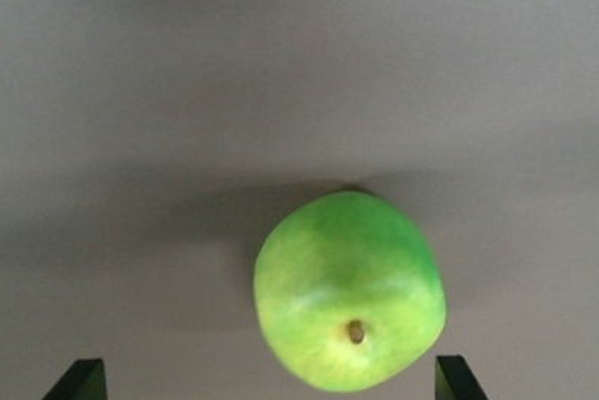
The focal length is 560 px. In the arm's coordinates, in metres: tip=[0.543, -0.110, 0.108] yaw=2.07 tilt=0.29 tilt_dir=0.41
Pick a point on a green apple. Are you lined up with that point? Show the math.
Green apple: pixel (348, 285)
Where the gripper would land: (284, 237)
Offset right in the picture ≈ 0.026 m
Offset up in the picture ≈ -0.009 m
Picture right, in the arm's axes = (cos(yaw), sin(yaw)) = (cos(2.07), sin(2.07)) = (-0.479, 0.878)
Picture up, in the arm's axes = (-sin(yaw), cos(yaw)) = (-0.878, -0.479)
Move = offset right · picture right + offset up · picture up = 0.026 · (-0.479, 0.878) + (-0.009) · (-0.878, -0.479) = (-0.005, 0.027) m
New position = tip + move = (0.543, -0.110) + (-0.005, 0.027) = (0.538, -0.083) m
Distance to move = √((-0.005)² + 0.027²) = 0.027 m
Lined up (within 0.02 m)? 0.027 ≥ 0.02, so no
